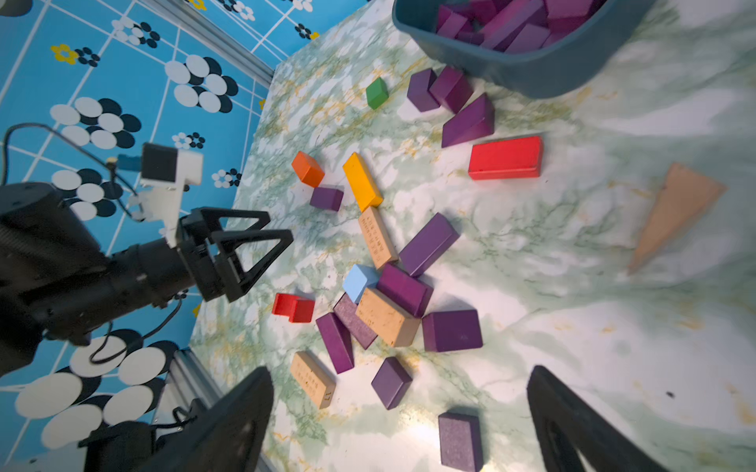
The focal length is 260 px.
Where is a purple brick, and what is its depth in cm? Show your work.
Location: (437, 236)
Edge pixels: (404, 268), (450, 223)
Span in the image = sqrt((450 - 404)^2 + (268 - 223)^2) = 64 px
Real span: about 6.1 cm
Distance from the camera = focal length * real span / span in the image = 260 * 6.1 / 64 = 24.8 cm
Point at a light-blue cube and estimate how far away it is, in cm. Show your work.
Location: (363, 277)
Edge pixels: (347, 293), (372, 267)
Span in the image = sqrt((372 - 347)^2 + (293 - 267)^2) = 36 px
Real span: about 3.7 cm
Distance from the camera = focal length * real span / span in the image = 260 * 3.7 / 36 = 26.7 cm
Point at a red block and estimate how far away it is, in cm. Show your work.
Location: (502, 159)
Edge pixels: (504, 140), (506, 178)
Span in the image = sqrt((506 - 504)^2 + (178 - 140)^2) = 38 px
Real span: about 3.2 cm
Distance from the camera = focal length * real span / span in the image = 260 * 3.2 / 38 = 21.9 cm
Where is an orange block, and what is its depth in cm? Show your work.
Location: (311, 174)
Edge pixels: (293, 161), (322, 178)
Span in the image = sqrt((322 - 293)^2 + (178 - 161)^2) = 34 px
Real span: about 5.7 cm
Distance from the camera = focal length * real span / span in the image = 260 * 5.7 / 34 = 43.6 cm
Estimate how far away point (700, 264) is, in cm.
15.7
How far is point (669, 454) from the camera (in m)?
0.146
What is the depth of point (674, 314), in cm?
15.8
